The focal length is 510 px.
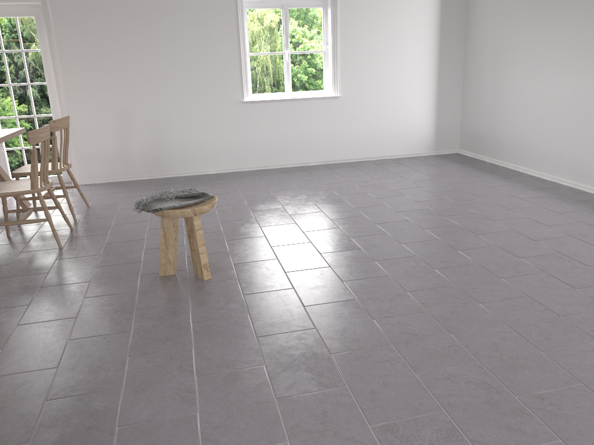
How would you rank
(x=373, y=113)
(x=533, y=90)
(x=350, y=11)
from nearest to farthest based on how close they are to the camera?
(x=533, y=90)
(x=350, y=11)
(x=373, y=113)

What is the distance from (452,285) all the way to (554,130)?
10.2 feet

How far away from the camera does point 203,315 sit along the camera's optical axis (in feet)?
9.10

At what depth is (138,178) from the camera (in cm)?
622

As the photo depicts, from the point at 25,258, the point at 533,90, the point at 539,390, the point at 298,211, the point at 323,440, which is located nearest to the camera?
the point at 323,440

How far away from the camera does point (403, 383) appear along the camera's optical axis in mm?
2126

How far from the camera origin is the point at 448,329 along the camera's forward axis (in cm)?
253

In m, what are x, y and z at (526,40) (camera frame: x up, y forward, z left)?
(1.96, 5.52, -2.46)

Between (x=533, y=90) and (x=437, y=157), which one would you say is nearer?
(x=533, y=90)

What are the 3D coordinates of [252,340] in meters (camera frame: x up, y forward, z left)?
(-0.58, 2.50, 0.22)

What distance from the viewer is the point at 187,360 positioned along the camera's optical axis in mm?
2354

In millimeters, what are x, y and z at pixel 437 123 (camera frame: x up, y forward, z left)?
(1334, 6900, -1887)

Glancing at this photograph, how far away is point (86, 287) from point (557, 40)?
4.84 metres

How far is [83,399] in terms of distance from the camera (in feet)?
6.91

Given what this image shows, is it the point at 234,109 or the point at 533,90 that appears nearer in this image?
the point at 533,90

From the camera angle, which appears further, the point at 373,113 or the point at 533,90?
the point at 373,113

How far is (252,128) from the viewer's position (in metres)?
6.36

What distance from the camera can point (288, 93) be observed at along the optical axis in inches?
256

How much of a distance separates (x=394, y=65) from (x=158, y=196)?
14.2 ft

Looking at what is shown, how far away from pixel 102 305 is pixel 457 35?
18.5 feet

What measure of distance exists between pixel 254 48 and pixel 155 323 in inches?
176

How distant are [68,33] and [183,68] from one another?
126cm

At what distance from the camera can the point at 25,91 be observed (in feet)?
19.3
